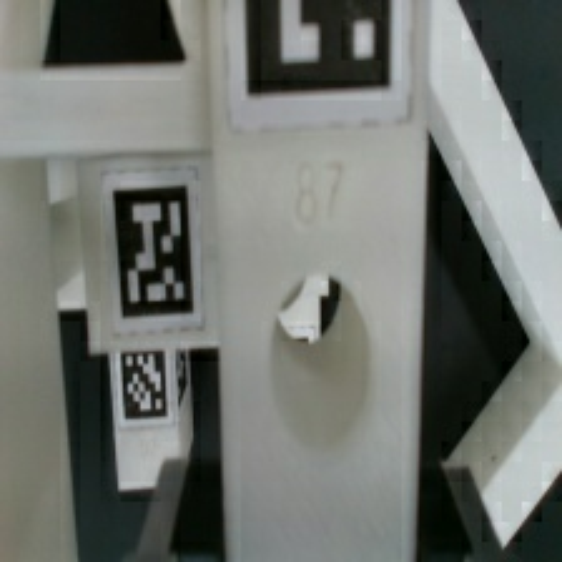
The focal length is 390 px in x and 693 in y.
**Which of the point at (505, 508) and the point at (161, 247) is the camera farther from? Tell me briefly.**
Probably the point at (505, 508).

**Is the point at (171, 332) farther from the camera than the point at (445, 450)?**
no

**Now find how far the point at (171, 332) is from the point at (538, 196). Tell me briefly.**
Best guess: 15.8 centimeters.

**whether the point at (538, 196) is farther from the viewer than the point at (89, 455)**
no

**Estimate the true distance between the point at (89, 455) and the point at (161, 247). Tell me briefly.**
13.8 centimeters or so.

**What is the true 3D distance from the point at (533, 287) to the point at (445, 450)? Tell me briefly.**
It's about 6.8 centimeters.

